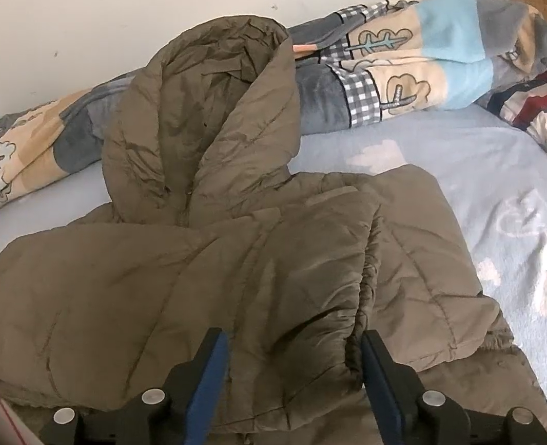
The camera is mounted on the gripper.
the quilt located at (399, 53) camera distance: 46.4 centimetres
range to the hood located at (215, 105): 44.2 centimetres
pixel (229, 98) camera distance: 44.6 centimetres
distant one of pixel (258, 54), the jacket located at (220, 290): pixel (258, 54)
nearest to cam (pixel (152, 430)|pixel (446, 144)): pixel (152, 430)
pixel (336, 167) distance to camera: 42.7 centimetres
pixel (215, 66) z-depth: 41.7 centimetres
